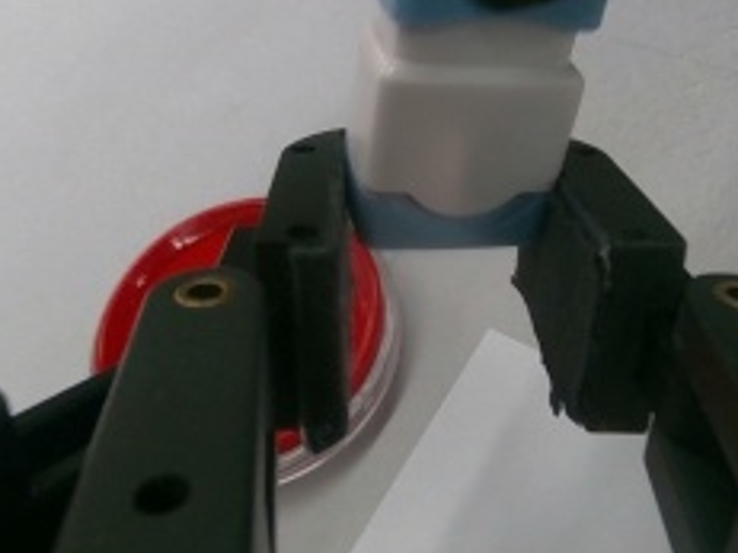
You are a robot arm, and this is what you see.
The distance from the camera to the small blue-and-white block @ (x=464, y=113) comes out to 8.5 cm.
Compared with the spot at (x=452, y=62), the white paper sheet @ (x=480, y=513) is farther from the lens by 7.0 cm.
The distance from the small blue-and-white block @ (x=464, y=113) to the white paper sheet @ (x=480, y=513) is 10.0 cm.
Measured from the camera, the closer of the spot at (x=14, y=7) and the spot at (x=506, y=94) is the spot at (x=506, y=94).
